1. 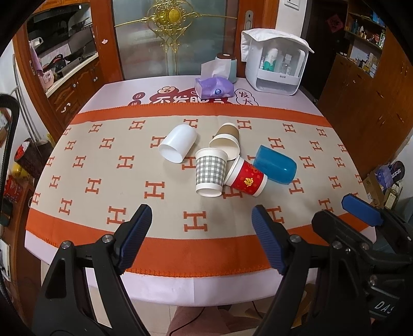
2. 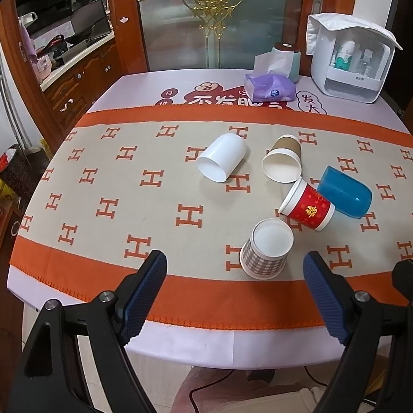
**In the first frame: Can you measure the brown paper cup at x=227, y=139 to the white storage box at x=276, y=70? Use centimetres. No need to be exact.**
53

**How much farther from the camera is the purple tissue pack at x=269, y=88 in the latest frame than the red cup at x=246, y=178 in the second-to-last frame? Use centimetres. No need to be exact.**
25

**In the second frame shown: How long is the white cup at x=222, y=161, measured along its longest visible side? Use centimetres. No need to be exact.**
11

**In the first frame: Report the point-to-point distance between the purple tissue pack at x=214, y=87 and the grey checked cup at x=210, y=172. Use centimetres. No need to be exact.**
40

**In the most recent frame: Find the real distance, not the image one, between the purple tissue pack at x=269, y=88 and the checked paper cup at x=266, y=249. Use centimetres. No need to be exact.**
49

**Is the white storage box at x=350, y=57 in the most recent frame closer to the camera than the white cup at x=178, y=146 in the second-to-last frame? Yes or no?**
no

